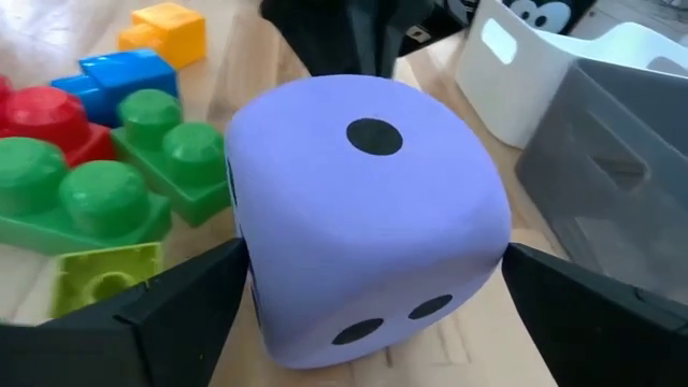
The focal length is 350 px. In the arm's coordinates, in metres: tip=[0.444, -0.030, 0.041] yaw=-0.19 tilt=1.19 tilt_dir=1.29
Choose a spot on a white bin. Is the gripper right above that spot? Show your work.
White bin: at (527, 65)
Spot straight below the gripper: (379, 255)
Error right in the image ≈ 0.118 m
Error up in the image ≈ 0.179 m
Image right, in the arm's axes = (cos(yaw), sin(yaw)) = (cos(-0.19), sin(-0.19)) = (0.982, -0.189)
Image up, in the arm's axes = (-sin(yaw), cos(yaw)) = (0.189, 0.982)
Move = error right · image right + error up · image up = 0.118 · (0.982, -0.189) + 0.179 · (0.189, 0.982) = (0.150, 0.153) m
Target = tip + move = (0.444, -0.030) + (0.150, 0.153) = (0.594, 0.123) m
Distance to move = √(0.150² + 0.153²) = 0.214 m
Lined up (within 0.02 m)? 0.214 ≥ 0.02, so no
